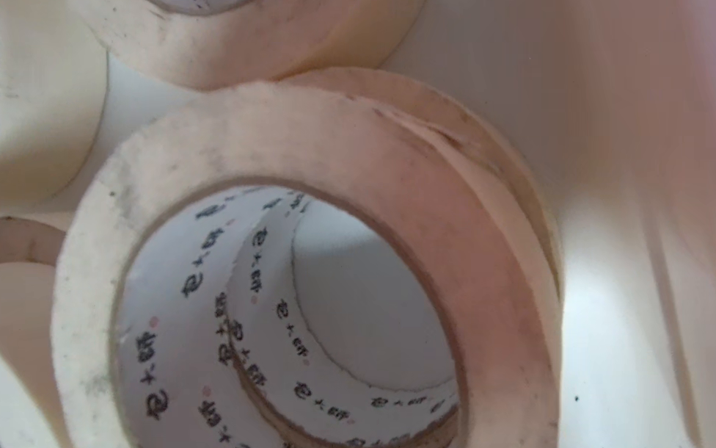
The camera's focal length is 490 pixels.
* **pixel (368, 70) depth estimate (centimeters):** 13.0
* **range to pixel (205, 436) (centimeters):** 13.5
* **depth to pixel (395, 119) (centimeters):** 9.2
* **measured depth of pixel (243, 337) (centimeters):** 15.9
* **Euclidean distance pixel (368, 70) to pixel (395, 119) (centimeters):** 4.3
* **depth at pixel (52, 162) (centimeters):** 20.4
